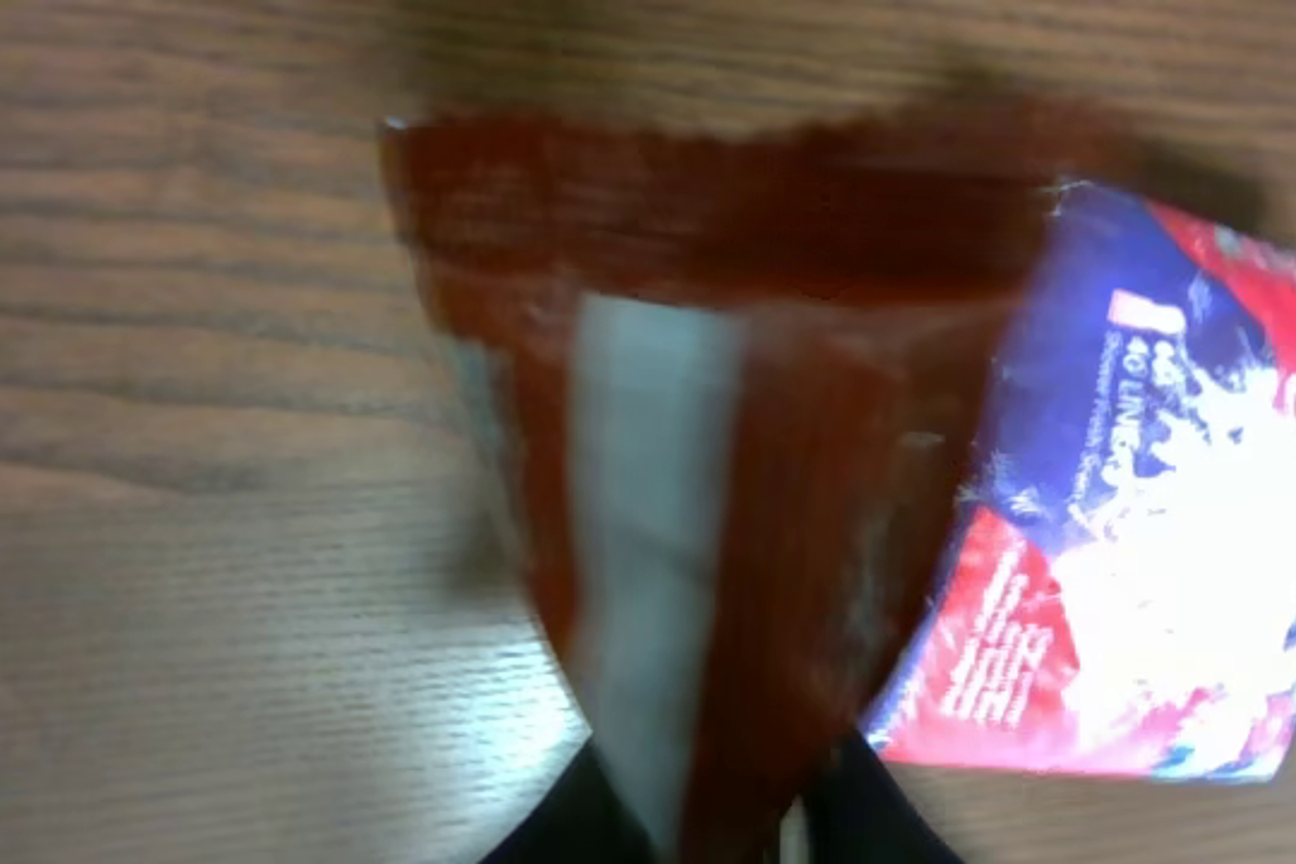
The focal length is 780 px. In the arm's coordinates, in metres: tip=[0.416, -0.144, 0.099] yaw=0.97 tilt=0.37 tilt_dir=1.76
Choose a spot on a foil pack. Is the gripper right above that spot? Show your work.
Foil pack: at (1172, 502)
Spot straight below the gripper: (604, 482)
Offset right in the picture ≈ 0.106 m
Offset up in the picture ≈ 0.007 m (as if seen from straight overhead; perspective puts the point's pixel below the landing spot)
Picture right, in the arm's axes = (cos(yaw), sin(yaw)) = (cos(0.97), sin(0.97)) = (0.565, 0.825)
Picture up, in the arm's axes = (-sin(yaw), cos(yaw)) = (-0.825, 0.565)
Move = offset right × picture right + offset up × picture up = 0.106 × (0.565, 0.825) + 0.007 × (-0.825, 0.565) = (0.054, 0.091) m
Goal = tip + move = (0.416, -0.144) + (0.054, 0.091) = (0.470, -0.053) m
Distance to move = √(0.054² + 0.091²) = 0.106 m
Lined up (within 0.02 m)? 0.106 ≥ 0.02, so no
